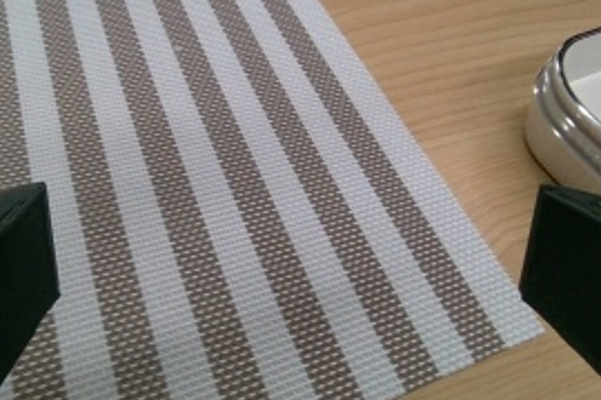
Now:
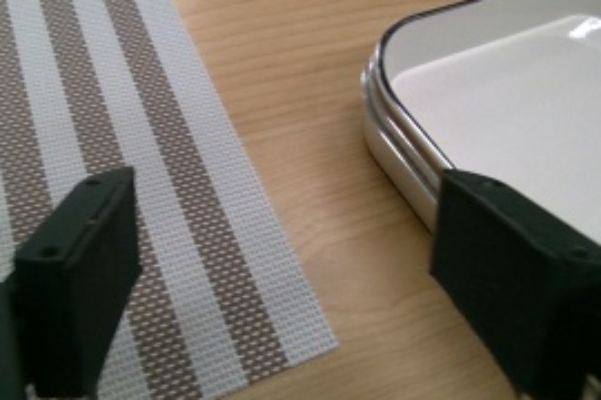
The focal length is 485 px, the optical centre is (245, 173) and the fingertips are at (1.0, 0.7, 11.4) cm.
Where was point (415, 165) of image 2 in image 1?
out of view
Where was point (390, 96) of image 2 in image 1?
[575, 102]
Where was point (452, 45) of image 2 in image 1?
out of view
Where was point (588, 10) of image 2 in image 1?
out of view
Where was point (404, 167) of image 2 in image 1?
[585, 172]
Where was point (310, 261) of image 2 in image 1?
[502, 256]
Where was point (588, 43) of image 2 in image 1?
out of view
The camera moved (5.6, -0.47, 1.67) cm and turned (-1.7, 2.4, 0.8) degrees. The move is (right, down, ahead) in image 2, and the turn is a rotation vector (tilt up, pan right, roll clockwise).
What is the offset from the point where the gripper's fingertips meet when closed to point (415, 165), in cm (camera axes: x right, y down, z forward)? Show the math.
Same point in image 1: out of view, so can't triangulate
Estimated depth ≈ 13.8 cm
Right of the camera = (x - centre x) · depth / focal length = (415 - 245) · 13.8 / 485 = 4.8 cm
Down from the camera = (y - centre y) · depth / focal length = (165 - 173) · 13.8 / 485 = -0.2 cm
Offset = (right, down, depth) - fingertips = (4.8, -0.2, 13.8) - (1.0, 0.7, 11.4) = (3.8, -0.9, 2.4) cm
Between the fingers? no
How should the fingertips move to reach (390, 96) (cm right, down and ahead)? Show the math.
Same point in image 1: (575, 102)
Lens distortion: small
Corrected for the turn = (575, 102) rotated by (1.7, -2.4, -0.8) degrees = (546, 85)
Disparity in x = 546 - 390 = 156 px
Pixels from centre = 546 - 245 = 301 px
Depth = (focal length · move right - pixels from centre · move ahead) / disparity = (485 · 5.6 - 301 · 1.67) / 156 = (2716 - 502.67) / 156 = 2213.33 / 156 = 14.2 cm
Right of the camera = (x - centre x) · depth / focal length = (390 - 245) · 14.2 / 485 = 4.2 cm
Down from the camera = (y - centre y) · depth / focal length = (96 - 173) · 14.2 / 485 = -2.3 cm
Offset = (right, down, depth) - fingertips = (4.2, -2.3, 14.2) - (1.0, 0.7, 11.4) = (3.2, -3.0, 2.8) cm
Between the fingers? no
